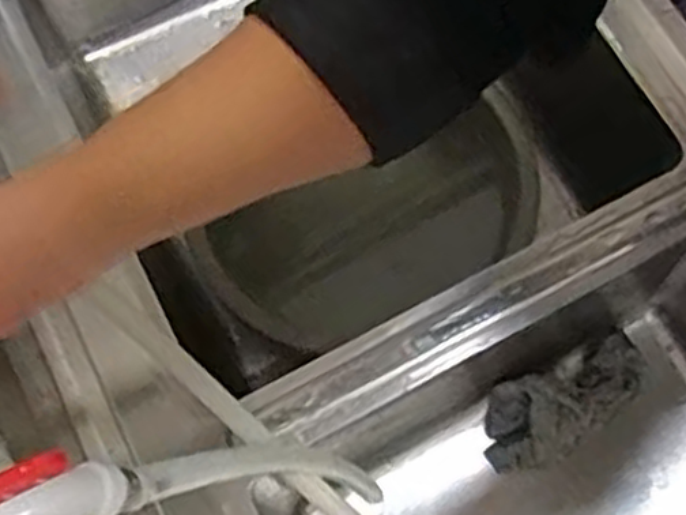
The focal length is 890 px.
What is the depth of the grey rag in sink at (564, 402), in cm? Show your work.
Opposite edges: (484, 452), (642, 376)
Physical span ≈ 16.7 cm
Span in the image = sqrt((642 - 484)^2 + (452 - 376)^2) = 175 px
Depth = focal length * physical span / span in the image = 890 * 16.7 / 175 = 84.9 cm
